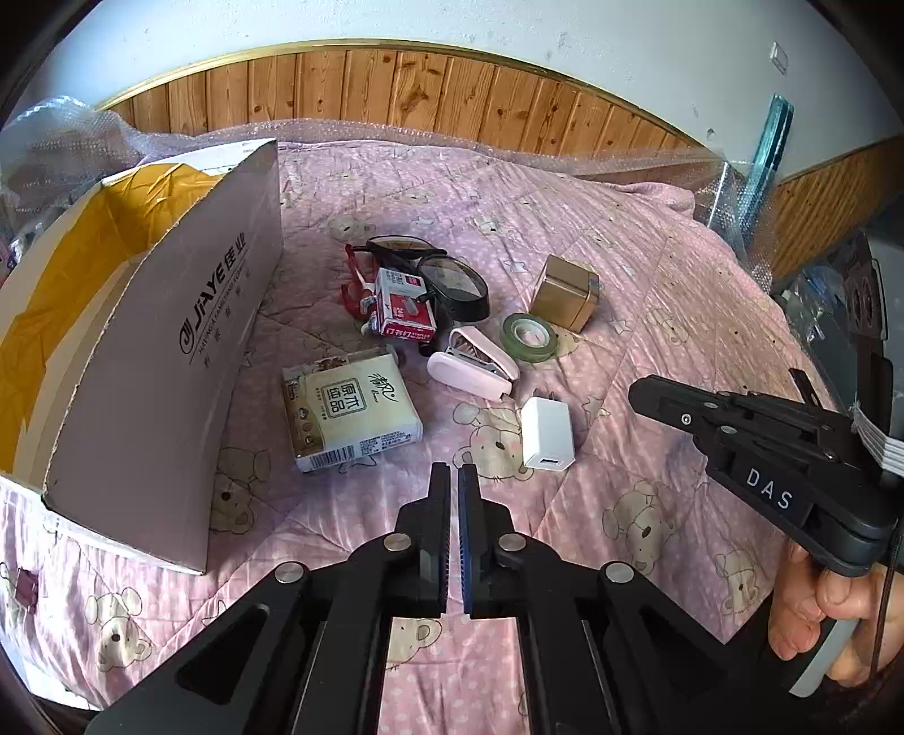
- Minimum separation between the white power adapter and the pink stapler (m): 0.014
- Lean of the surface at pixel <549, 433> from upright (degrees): 84
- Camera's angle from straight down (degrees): 40
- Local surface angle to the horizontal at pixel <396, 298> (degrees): 11
